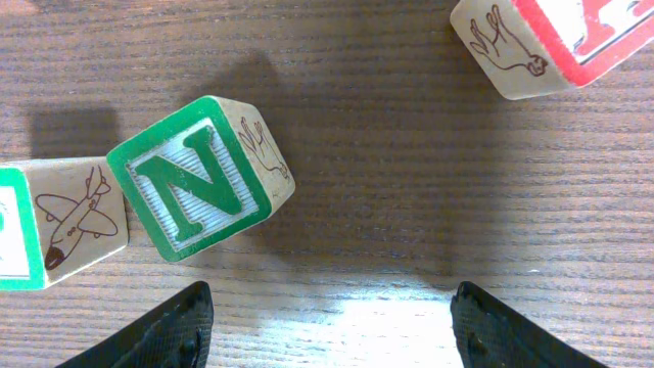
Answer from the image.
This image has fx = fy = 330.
Aligning the claw with the airplane-sided cube located at (62, 204) in the gripper frame takes 6.6 cm left and 3.1 cm up.
